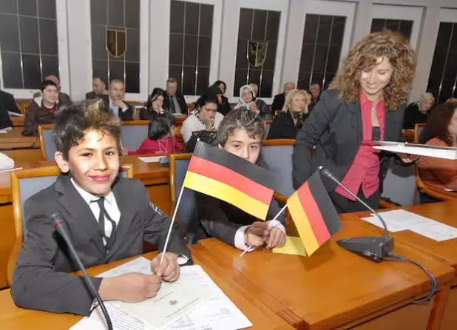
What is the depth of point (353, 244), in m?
1.354
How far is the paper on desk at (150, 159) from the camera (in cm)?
288.5
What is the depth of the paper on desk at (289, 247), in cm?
138.5
